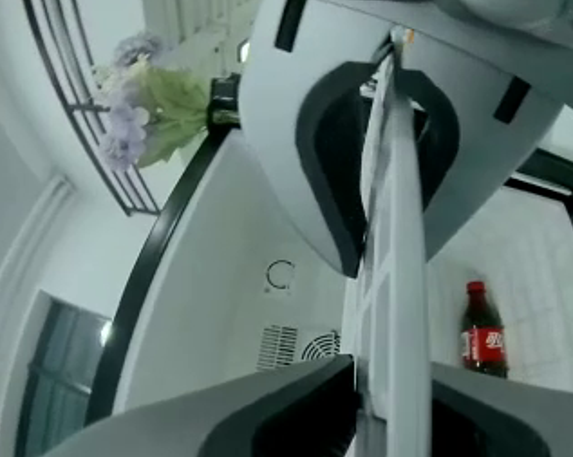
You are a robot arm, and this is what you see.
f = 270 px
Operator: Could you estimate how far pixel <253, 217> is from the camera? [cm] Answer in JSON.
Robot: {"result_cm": 36.1}
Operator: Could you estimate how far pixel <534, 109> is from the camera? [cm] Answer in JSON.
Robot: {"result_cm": 6.2}
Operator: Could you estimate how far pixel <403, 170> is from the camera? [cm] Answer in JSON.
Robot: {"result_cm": 7.6}
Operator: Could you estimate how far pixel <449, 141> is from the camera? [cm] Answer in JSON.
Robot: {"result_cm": 8.5}
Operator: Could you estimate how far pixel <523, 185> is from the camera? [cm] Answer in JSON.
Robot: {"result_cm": 23.9}
